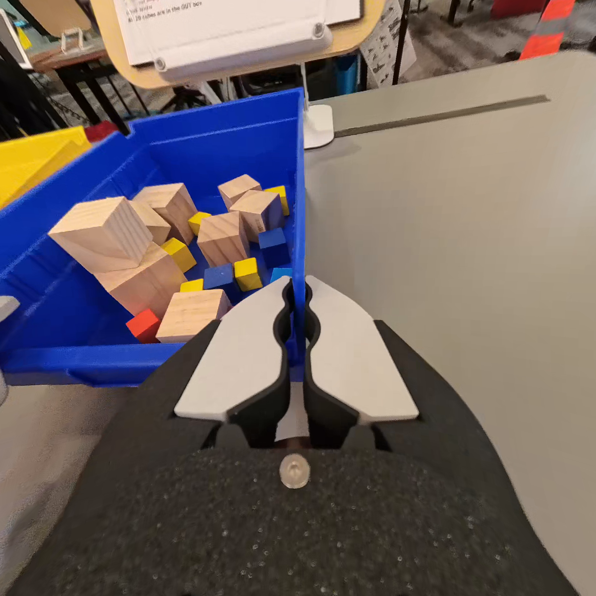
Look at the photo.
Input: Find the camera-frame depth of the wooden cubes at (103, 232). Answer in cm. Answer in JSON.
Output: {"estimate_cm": 16.6}
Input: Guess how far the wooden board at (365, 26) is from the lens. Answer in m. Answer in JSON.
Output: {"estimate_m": 0.282}
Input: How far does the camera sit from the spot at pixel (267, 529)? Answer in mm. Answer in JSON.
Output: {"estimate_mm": 42}
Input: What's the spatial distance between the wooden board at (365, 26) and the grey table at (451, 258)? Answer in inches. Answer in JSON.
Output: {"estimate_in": 11.1}
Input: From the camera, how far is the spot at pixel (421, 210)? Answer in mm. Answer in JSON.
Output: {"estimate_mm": 276}
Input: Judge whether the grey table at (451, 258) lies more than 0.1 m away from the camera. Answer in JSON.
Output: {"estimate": true}
